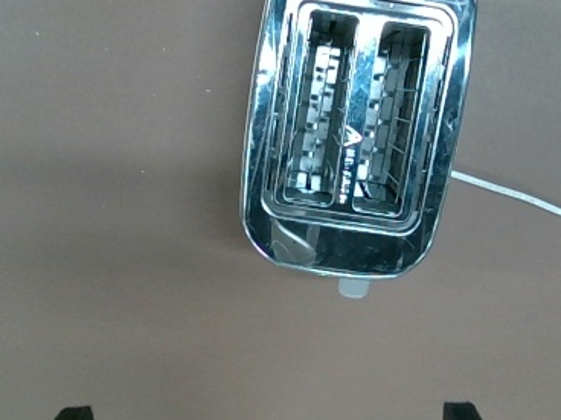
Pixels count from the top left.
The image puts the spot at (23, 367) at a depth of 0.675 meters.
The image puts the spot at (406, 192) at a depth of 0.443 meters.
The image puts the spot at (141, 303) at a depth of 0.653 meters.
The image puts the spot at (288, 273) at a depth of 0.638 meters.
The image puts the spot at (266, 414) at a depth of 0.672 meters.
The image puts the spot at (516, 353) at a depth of 0.642 meters.
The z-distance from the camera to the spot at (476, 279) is 0.628 meters.
